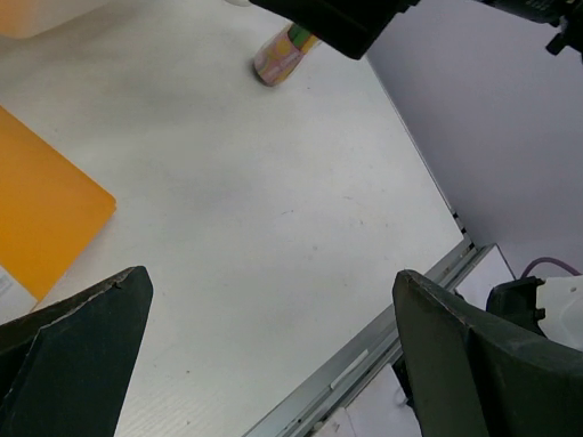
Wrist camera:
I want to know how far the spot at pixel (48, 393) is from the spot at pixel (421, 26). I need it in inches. I'd say 31.2 in.
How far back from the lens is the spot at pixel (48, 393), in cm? Its depth is about 8.9 cm.
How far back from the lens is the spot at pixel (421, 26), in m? Depth: 0.747 m.
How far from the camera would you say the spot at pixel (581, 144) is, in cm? It's roughly 66.6 cm from the lens.
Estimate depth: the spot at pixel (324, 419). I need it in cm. 42.6 cm.
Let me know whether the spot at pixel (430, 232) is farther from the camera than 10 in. yes
